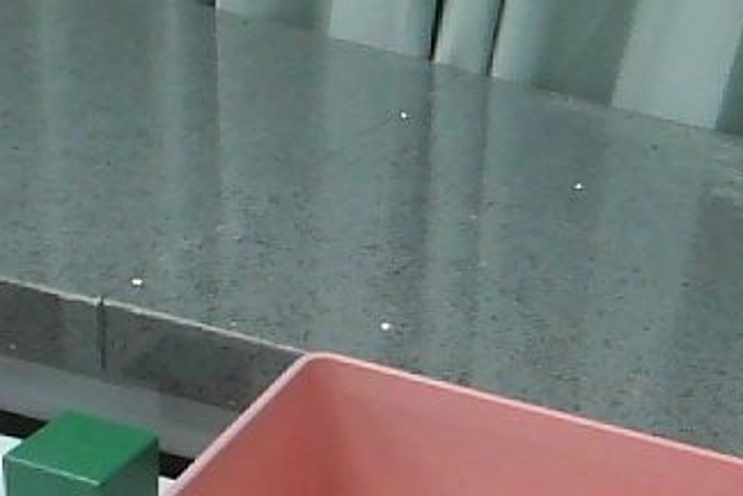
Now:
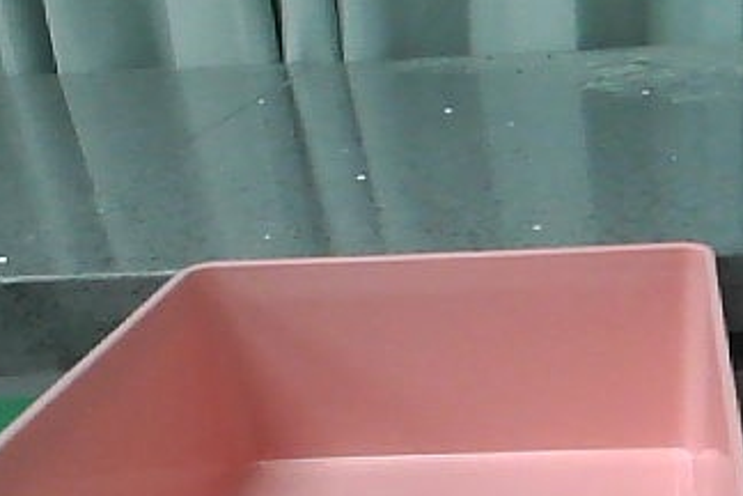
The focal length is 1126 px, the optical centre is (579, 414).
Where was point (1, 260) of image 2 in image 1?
[136, 282]
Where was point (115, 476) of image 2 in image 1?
out of view
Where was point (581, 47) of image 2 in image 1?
[720, 126]
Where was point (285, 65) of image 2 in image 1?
[434, 66]
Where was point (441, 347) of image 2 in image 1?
[518, 491]
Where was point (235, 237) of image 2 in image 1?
[354, 313]
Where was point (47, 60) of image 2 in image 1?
out of view
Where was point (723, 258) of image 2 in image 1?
out of view
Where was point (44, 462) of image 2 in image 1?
out of view
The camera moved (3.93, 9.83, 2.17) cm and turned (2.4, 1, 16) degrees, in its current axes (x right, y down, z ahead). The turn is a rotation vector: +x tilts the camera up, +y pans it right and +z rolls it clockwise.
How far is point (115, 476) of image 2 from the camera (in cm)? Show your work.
Match in image 1: out of view, so can't triangulate
Depth by eye ~ 42.7 cm
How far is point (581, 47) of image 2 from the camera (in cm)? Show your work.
Match in image 1: (720, 126)
Lens distortion: small
Without the rotation = (720, 126) rotated by (-2.4, -1, -16) degrees = (622, 151)
Parallax in y = 151 - 47 = 104 px
Pixels from centre = 151 - 414 = -263 px
Depth = (focal length * move down - pixels from centre * move ahead) / parallax = (1126 * 9.83 - (-263) * 2.17) / 104 = (11068.58 - (-570.71)) / 104 = 11639.29 / 104 = 111.9 cm
